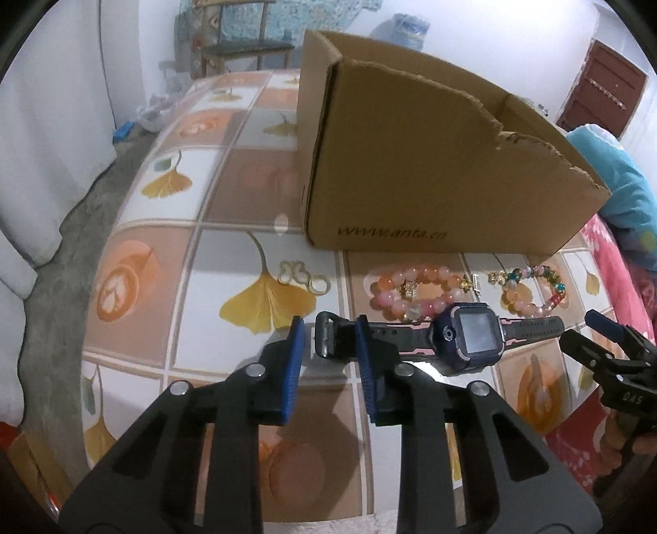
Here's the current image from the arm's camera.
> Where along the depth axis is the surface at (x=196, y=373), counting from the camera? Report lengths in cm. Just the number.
10.6
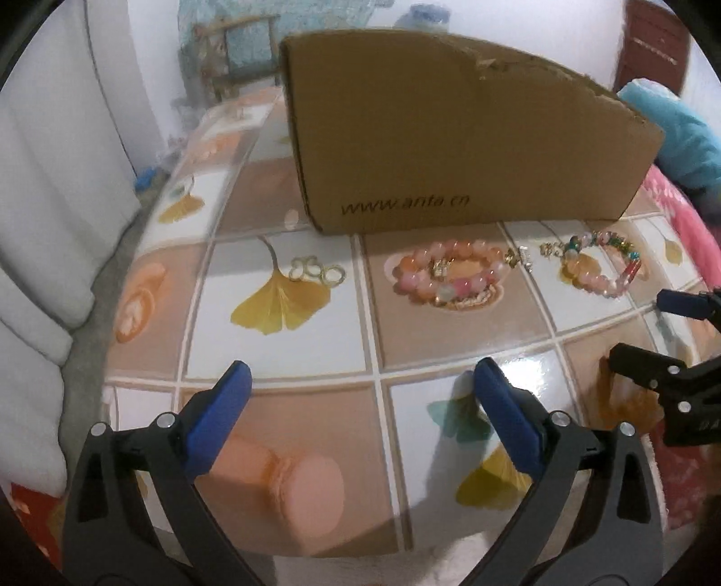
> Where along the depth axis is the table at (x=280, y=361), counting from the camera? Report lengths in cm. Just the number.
12.0
